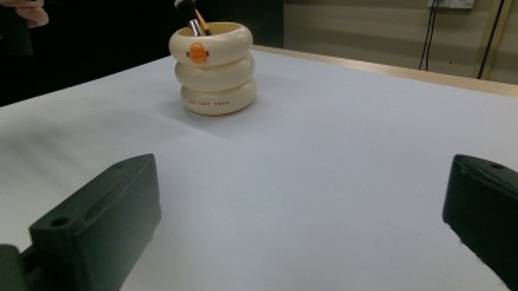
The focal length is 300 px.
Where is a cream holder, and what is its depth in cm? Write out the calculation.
Position in the image: (215, 65)
Opposite edges: (209, 37), (224, 113)
Size in the image = √((224 - 209)² + (113 - 37)²) = 77 px
Physical size ≈ 9.1 cm
Depth = focal length × physical size / size in the image = 300 × 9.1 / 77 = 35.5 cm
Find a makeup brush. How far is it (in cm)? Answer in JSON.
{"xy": [184, 3], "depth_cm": 36.4}
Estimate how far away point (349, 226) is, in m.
0.221
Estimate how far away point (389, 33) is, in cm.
146.5
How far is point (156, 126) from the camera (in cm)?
37.7
